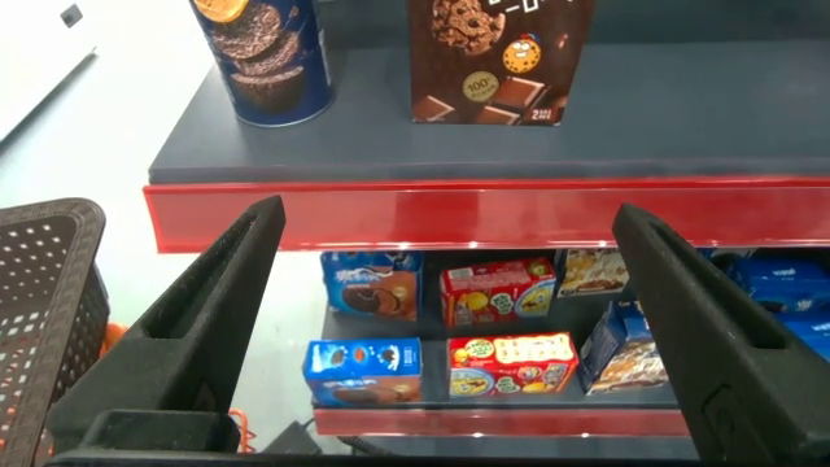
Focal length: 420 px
The nearer to the camera, of the brown cookie box at pixel (480, 86) and the black basket at pixel (39, 293), is the brown cookie box.
Going straight from the black basket at pixel (39, 293) to the red shelf-edge rail at pixel (756, 212) covers 47.1 centimetres.
The orange box at pixel (506, 363) and the blue chip can at pixel (263, 33) sit about 38.8 centimetres from each other.
